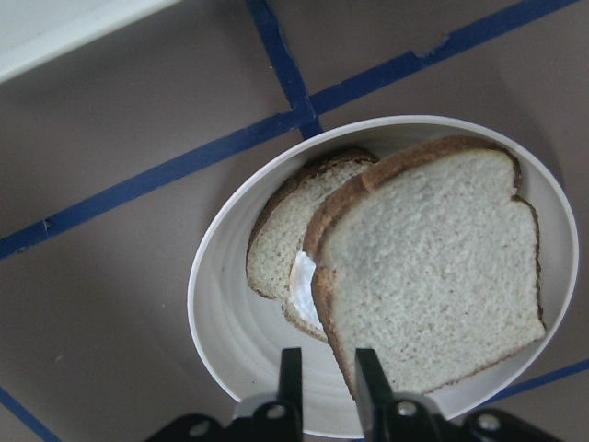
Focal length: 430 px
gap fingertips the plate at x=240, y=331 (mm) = 91
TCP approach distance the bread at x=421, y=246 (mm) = 27
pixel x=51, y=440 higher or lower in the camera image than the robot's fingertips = lower
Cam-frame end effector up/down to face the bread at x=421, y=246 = up
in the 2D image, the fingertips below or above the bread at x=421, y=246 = below
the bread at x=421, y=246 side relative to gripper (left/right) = right
